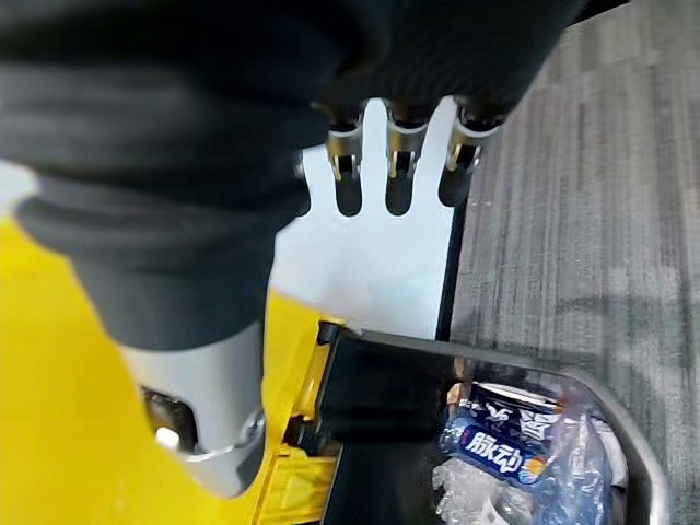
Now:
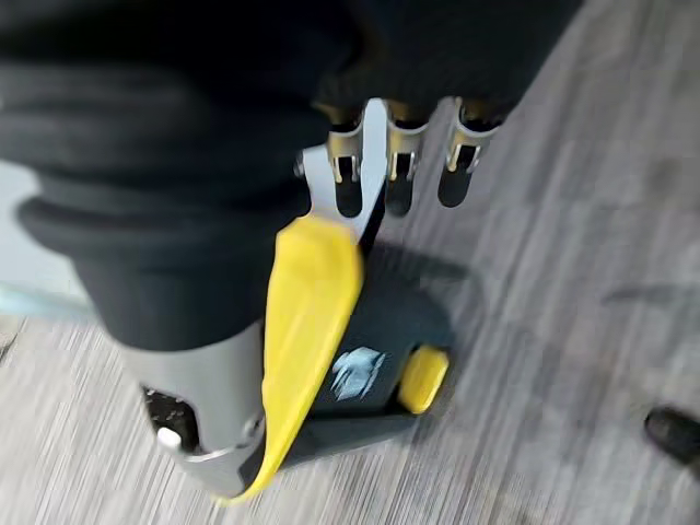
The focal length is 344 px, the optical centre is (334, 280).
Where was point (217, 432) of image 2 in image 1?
on the gripper
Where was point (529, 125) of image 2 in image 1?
[642, 201]
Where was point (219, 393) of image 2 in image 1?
on the gripper
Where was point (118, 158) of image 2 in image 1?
on the gripper
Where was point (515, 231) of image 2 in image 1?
[680, 328]
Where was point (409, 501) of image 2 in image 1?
out of view
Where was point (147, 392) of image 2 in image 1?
on the gripper
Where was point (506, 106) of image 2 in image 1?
on the gripper
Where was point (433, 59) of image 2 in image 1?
on the gripper
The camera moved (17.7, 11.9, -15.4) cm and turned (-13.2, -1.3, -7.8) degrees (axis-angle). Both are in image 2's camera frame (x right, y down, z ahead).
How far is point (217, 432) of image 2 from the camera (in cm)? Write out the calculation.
Same point in image 1: it moves with the camera, so can't triangulate
Estimated depth ≈ 7.1 cm
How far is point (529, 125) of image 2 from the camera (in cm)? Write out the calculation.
Same point in image 1: (642, 201)
Lens distortion: small
Corrected for the turn = (642, 201) rotated by (13.2, 1.3, 7.8) degrees = (693, 158)
Shift in x = 693 − 529 = 164 px
Pixels from centre = 693 − 334 = 359 px
Depth = (focal length × move right − pixels from centre × move ahead) / shift = (344 × 17.7 − 359 × (-15.4)) / 164 = (6088.8 − (-5528.6)) / 164 = 11617.4 / 164 = 70.8 cm
